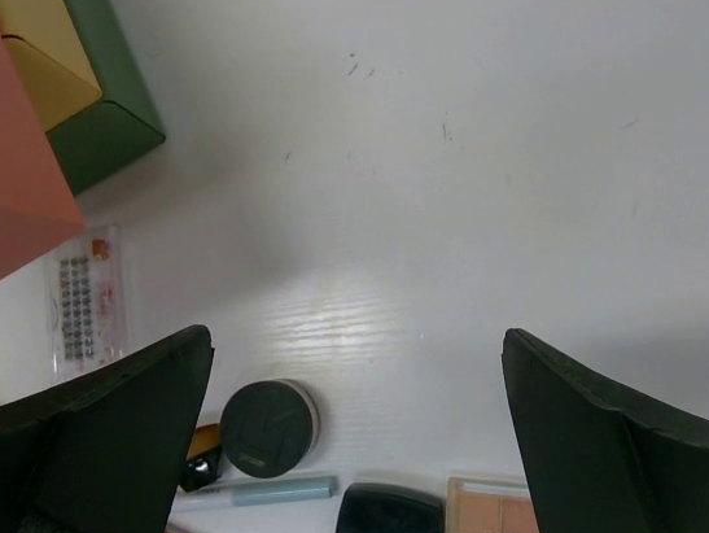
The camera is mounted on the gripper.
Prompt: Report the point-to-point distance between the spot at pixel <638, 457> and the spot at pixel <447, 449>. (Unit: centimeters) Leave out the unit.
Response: 27.4

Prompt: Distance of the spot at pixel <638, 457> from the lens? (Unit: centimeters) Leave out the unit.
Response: 7.0

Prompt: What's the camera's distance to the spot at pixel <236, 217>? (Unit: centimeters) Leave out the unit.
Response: 38.4

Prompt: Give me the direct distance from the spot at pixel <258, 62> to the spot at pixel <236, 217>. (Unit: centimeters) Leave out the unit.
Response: 12.2

